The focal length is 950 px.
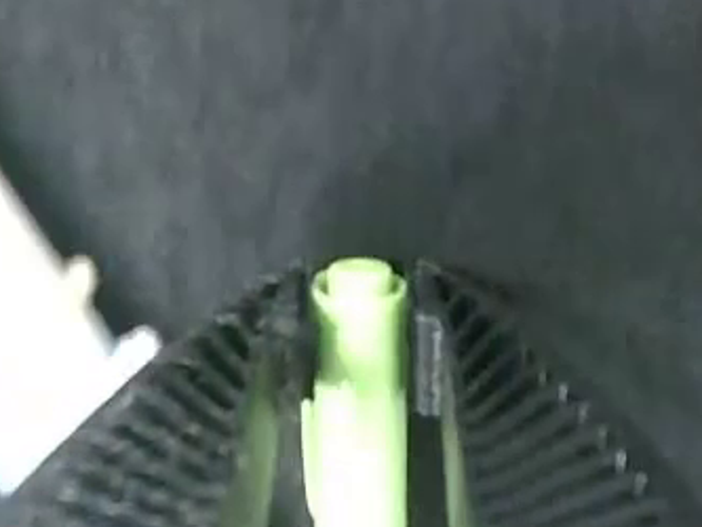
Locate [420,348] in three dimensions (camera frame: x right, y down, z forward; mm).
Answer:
(9, 11, 122)

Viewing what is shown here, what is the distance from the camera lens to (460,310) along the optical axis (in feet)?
0.387

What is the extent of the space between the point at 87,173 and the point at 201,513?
0.053 m

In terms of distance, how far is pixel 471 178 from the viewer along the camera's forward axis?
122 mm

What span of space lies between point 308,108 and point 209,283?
2.8 cm

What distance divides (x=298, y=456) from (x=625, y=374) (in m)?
0.047

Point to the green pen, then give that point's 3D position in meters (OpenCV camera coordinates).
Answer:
(359,399), at (0.001, 0.017, 0.125)

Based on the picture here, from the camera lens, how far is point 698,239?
0.122m

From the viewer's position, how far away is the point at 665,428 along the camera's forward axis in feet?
0.436

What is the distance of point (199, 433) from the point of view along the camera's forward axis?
10.3cm

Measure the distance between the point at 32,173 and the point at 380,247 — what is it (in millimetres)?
47

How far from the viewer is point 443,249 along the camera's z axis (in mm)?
127

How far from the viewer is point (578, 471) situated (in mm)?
97

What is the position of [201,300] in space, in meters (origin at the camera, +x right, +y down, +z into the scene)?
(-0.020, 0.005, 0.133)

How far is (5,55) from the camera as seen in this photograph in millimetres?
123
